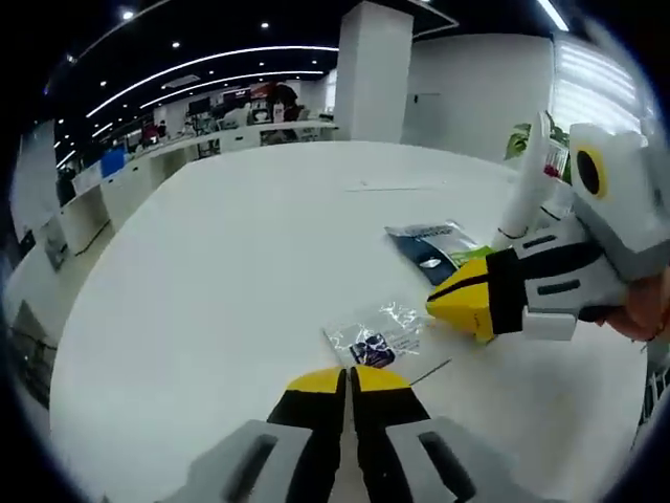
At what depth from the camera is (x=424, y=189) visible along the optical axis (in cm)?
38.6

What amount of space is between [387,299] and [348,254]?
0.063 metres

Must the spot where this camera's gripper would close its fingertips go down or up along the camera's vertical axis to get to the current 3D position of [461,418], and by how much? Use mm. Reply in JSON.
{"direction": "down", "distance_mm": 40}

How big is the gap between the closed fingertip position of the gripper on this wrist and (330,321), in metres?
0.028

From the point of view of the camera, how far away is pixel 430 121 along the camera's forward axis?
2.378 meters

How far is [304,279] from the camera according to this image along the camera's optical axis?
18.0 centimetres

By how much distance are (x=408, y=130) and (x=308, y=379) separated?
140.12 inches

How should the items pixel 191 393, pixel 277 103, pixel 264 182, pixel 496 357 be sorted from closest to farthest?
pixel 191 393, pixel 496 357, pixel 264 182, pixel 277 103

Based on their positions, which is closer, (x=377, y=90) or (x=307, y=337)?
(x=307, y=337)

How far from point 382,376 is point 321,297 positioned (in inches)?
3.40

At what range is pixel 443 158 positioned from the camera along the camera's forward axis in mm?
735

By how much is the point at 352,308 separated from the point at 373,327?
21mm

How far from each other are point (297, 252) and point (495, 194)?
520 millimetres

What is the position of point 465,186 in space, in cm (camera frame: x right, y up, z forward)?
(29.2, 19.0, 45.5)

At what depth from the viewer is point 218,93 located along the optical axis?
277.3 cm

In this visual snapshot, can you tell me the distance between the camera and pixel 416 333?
0.471 ft

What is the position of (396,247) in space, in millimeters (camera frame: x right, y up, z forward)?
(53, 17, 224)

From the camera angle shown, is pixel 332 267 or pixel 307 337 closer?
pixel 307 337

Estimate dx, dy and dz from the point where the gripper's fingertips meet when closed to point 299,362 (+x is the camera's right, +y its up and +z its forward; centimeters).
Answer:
(-2.5, -0.8, -0.1)

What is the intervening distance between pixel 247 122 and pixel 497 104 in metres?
3.087

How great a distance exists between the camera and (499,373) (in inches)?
4.47

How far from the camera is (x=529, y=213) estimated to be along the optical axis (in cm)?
18.0

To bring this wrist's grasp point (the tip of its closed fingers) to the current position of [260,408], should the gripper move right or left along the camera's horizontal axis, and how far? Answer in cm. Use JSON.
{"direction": "left", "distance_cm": 4.4}

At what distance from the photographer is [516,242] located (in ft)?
0.662

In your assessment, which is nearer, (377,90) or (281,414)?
(281,414)

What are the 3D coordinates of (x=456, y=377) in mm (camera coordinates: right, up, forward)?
(72, -72, 115)

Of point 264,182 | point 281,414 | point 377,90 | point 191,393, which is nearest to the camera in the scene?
point 281,414
